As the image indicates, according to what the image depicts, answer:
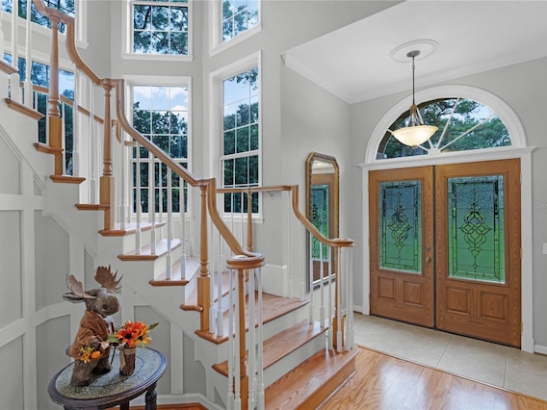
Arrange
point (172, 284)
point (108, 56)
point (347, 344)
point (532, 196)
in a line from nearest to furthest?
1. point (172, 284)
2. point (347, 344)
3. point (532, 196)
4. point (108, 56)

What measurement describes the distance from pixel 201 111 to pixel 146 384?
131 inches

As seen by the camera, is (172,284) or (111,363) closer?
(111,363)

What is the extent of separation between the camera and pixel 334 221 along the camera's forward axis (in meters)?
3.99

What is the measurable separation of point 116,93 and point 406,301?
4.04m

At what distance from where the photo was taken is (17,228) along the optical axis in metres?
1.77

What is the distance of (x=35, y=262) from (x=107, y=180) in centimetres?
69

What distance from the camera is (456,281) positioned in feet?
12.2

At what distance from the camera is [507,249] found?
3433 mm

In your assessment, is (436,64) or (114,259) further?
(436,64)

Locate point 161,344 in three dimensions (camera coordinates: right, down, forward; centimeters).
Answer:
(-87, 107, 230)

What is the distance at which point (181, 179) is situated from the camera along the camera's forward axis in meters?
2.16

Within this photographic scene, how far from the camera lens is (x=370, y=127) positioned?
4337 mm

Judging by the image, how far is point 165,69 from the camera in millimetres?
4004

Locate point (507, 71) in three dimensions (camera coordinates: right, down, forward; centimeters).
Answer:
(256, -146, 341)

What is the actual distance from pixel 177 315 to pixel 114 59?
3.52 meters

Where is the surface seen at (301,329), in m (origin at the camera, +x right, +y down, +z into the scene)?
(0.26, 1.14, 2.78)

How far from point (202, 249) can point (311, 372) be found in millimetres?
1308

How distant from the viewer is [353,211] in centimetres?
450

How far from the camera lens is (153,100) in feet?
13.4

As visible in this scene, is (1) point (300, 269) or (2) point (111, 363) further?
(1) point (300, 269)

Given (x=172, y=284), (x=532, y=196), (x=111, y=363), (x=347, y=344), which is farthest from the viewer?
(x=532, y=196)

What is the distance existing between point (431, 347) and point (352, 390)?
53.6 inches
